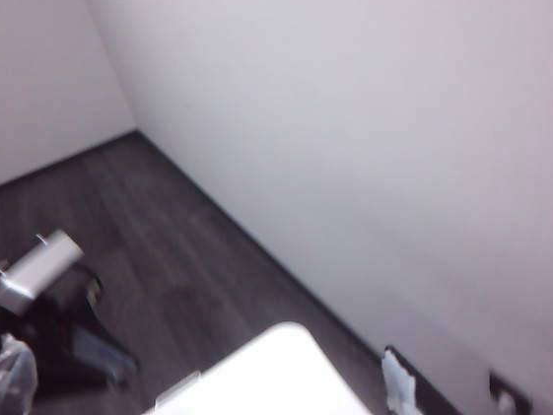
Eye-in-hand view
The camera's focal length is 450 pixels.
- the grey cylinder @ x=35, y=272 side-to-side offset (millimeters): left: 149
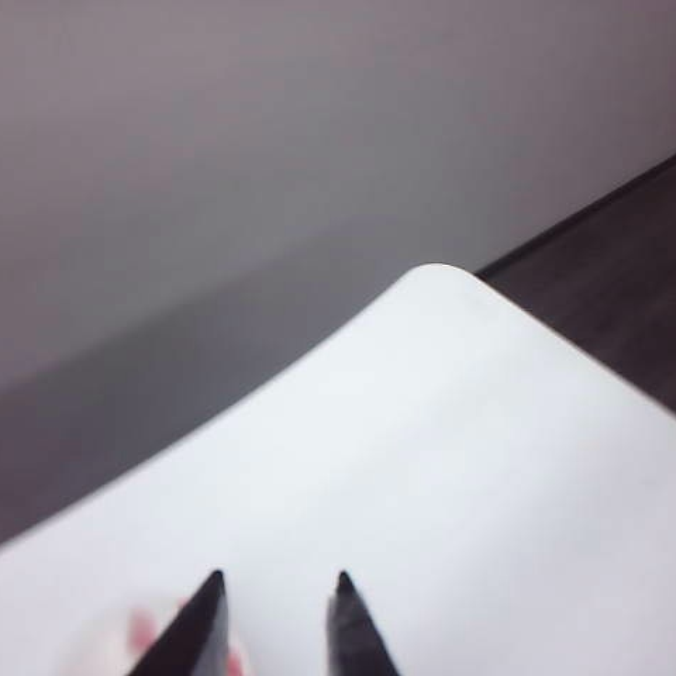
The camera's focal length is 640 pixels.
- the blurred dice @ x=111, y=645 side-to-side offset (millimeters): left: 136
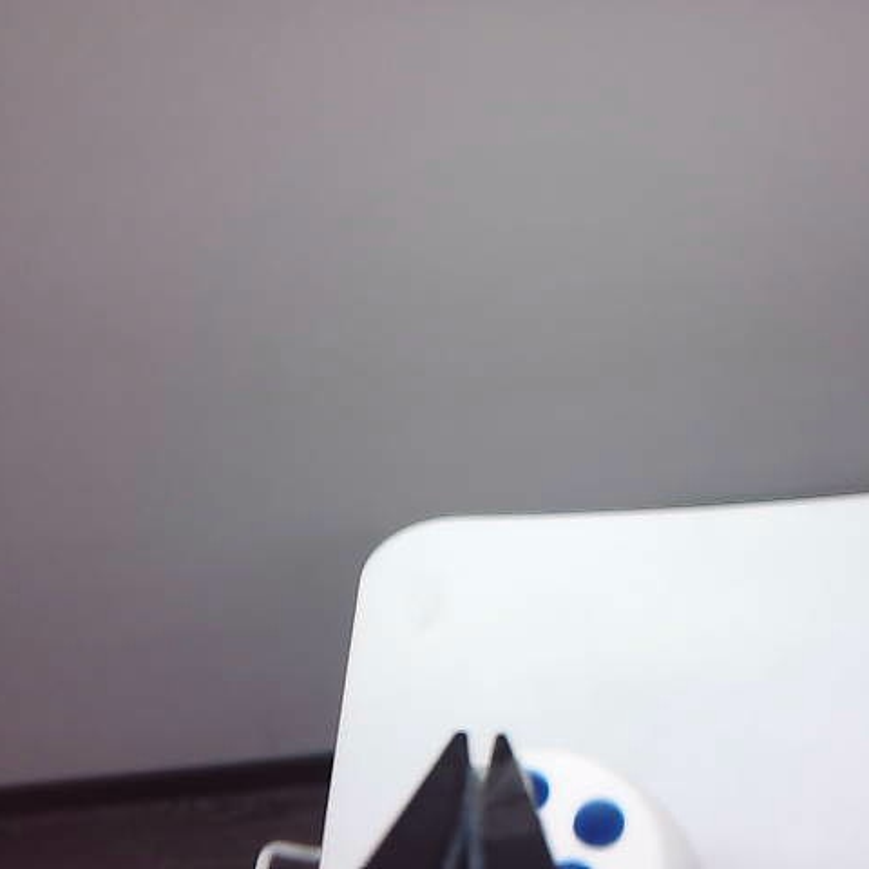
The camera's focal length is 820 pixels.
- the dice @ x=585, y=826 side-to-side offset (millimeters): right: 17
